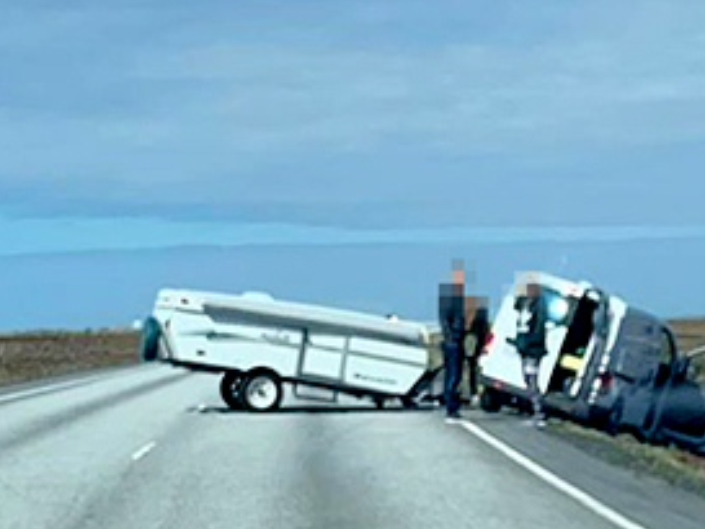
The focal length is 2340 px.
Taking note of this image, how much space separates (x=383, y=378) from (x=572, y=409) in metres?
5.18

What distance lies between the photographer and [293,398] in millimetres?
42275

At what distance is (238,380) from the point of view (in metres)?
37.8

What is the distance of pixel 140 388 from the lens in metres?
47.6

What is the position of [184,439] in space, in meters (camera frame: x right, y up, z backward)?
(-2.05, -2.15, -28.59)

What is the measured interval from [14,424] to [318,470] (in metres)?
8.98

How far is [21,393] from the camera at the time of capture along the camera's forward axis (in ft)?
142

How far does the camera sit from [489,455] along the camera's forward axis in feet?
86.0

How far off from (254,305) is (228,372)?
1.25 m

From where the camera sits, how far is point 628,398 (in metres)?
33.3

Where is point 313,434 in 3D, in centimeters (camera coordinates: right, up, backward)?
(-50, -222, -3054)

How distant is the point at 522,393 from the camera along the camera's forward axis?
34.5m

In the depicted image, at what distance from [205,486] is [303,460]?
4082 millimetres

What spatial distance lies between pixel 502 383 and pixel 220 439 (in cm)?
719

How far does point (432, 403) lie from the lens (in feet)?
132

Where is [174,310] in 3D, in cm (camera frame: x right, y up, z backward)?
(-283, -74, -3718)

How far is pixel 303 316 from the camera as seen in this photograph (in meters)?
37.7
